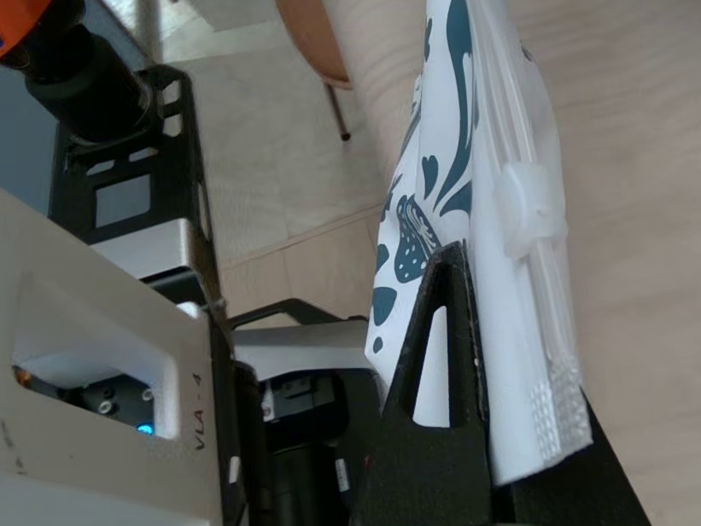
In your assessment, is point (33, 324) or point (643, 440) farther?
point (33, 324)

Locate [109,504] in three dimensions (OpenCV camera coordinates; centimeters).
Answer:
(-13.0, 13.2, 31.4)

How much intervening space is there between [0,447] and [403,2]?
1.010ft

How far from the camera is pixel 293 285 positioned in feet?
4.245

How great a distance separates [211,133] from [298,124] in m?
0.292

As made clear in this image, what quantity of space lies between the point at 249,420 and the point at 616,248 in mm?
403

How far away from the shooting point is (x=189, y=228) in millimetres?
524

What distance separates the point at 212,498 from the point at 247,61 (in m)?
1.621

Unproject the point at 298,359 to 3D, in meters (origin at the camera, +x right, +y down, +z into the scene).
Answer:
(-0.076, 0.149, 0.855)

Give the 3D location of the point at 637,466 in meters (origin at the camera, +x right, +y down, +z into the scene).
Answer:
(0.099, 0.071, 0.176)

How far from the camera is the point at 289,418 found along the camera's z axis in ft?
2.859

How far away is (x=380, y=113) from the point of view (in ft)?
1.013

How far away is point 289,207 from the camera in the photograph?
141.7 cm

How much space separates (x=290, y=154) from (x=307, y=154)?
54 millimetres

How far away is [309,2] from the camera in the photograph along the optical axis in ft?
2.879

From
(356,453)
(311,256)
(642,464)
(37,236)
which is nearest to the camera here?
(642,464)

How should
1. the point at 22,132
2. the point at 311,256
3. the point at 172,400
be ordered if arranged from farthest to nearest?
1. the point at 311,256
2. the point at 22,132
3. the point at 172,400

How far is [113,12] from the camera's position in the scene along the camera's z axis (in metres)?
1.737

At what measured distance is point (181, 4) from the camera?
2.120 meters

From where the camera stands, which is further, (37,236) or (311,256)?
(311,256)

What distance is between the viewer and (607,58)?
26.3 cm

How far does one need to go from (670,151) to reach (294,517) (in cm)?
72.2

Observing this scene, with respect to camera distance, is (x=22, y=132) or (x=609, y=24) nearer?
(x=609, y=24)
